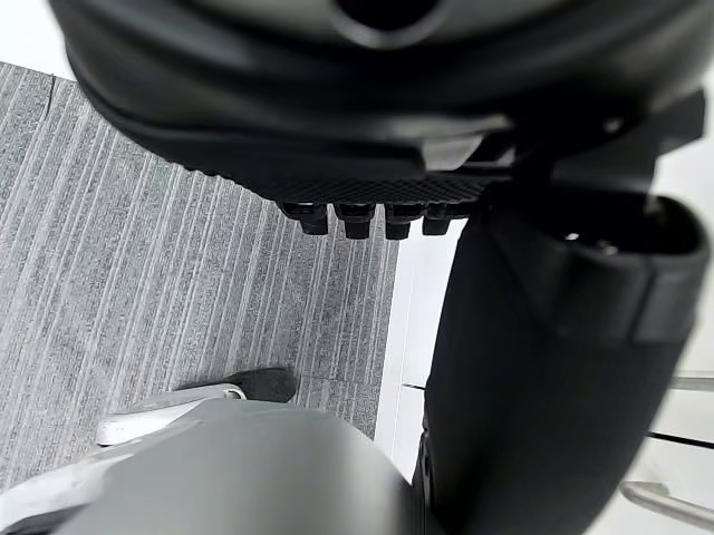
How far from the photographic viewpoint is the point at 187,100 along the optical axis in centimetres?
5.1

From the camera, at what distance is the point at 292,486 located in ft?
0.23

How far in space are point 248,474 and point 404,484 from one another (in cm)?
3.6

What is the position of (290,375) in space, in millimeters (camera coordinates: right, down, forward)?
(-149, 165, 598)

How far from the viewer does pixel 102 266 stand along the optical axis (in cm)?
54.4

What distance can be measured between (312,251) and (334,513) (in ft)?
1.95

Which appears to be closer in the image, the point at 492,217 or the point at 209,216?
the point at 492,217

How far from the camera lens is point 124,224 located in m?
0.56

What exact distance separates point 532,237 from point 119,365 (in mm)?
659

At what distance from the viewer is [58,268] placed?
1.728 feet

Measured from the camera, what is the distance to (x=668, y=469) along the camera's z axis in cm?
18.7

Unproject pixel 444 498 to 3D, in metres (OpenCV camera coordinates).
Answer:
(0.015, 0.045, 0.069)

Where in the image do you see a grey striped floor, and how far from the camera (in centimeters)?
[169,279], 56.8 centimeters

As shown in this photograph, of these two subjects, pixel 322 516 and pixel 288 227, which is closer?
pixel 322 516

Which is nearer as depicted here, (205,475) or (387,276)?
(205,475)

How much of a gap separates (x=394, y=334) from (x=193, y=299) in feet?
1.19

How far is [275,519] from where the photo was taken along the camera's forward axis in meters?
0.07

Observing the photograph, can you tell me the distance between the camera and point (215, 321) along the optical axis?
0.58 m
